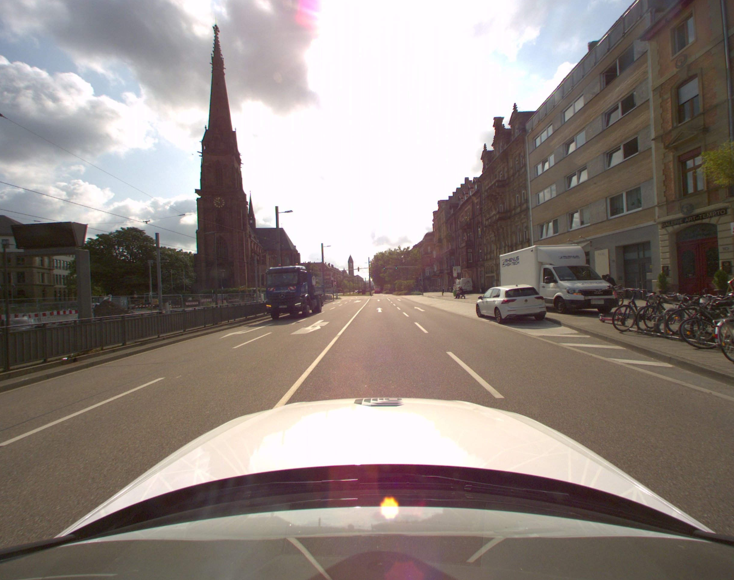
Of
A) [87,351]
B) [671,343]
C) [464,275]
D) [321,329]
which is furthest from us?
[464,275]

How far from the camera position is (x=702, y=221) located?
14.0m

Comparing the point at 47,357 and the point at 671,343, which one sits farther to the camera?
the point at 47,357

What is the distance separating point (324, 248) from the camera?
45957 millimetres

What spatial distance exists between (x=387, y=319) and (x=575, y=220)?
21884 millimetres

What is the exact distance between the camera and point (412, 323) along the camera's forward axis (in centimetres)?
1270

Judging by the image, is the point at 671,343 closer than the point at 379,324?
Yes

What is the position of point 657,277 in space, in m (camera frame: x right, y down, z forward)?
(16.82, -0.72, 16.48)

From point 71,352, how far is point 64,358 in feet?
0.60

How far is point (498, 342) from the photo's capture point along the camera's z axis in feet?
25.8

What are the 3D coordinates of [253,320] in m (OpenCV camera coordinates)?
(-6.70, 1.82, 17.59)

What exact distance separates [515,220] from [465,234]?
17.7 m

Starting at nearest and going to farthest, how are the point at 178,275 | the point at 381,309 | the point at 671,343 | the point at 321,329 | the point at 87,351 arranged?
the point at 671,343, the point at 87,351, the point at 321,329, the point at 381,309, the point at 178,275

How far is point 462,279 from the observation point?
157 ft

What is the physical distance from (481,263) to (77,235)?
146ft

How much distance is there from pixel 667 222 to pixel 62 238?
88.2 ft

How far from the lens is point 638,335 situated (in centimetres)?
716

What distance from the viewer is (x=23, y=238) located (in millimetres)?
77391

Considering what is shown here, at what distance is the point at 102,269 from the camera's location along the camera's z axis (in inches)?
2587

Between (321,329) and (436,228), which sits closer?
(321,329)

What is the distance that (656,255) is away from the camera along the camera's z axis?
646 inches

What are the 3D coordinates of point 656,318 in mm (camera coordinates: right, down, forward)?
(6911, 671, 6811)

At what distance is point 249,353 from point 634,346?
9.16 m
